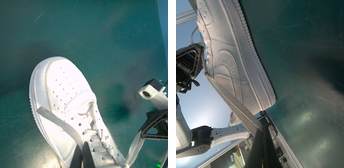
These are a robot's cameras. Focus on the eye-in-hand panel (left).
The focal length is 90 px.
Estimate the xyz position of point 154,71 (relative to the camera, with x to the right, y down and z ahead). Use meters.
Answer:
(0.304, -0.048, 0.414)

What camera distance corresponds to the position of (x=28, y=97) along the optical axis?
0.157 metres

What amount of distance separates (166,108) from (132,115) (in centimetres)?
9.1

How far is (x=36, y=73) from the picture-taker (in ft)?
0.454

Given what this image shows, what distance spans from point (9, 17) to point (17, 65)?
0.071 metres

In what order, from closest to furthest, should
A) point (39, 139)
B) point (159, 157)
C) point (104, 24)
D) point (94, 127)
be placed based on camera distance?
point (94, 127), point (39, 139), point (104, 24), point (159, 157)

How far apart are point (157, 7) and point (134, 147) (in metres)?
0.560

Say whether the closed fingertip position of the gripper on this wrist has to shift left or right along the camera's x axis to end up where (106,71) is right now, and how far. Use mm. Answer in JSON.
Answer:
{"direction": "right", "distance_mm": 63}

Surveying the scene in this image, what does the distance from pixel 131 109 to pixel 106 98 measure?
120mm

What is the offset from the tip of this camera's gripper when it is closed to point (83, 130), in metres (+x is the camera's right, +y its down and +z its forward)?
(0.002, 0.009, 0.045)

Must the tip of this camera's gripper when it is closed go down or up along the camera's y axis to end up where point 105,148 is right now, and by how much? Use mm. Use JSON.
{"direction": "down", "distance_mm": 30}

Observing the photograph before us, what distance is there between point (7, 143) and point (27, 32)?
171 millimetres

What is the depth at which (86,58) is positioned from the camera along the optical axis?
0.226 m

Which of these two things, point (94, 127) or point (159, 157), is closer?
point (94, 127)

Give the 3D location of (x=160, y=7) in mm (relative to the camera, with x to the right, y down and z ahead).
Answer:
(358, -337, 474)

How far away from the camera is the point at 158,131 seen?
0.239m

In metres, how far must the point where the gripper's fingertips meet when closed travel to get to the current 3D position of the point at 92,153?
0.048

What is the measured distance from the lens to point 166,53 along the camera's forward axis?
0.503 metres

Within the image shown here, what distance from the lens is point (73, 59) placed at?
20.8 cm

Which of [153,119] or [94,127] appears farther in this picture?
[153,119]

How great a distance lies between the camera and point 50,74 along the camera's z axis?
0.450ft

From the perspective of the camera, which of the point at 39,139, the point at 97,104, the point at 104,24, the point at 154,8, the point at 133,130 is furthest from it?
the point at 154,8

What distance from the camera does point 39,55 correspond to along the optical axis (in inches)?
6.77

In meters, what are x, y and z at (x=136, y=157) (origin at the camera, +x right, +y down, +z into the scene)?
(0.180, 0.235, 0.311)

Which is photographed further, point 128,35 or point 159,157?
point 159,157

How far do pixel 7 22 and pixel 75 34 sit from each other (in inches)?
4.70

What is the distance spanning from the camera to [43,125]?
0.135m
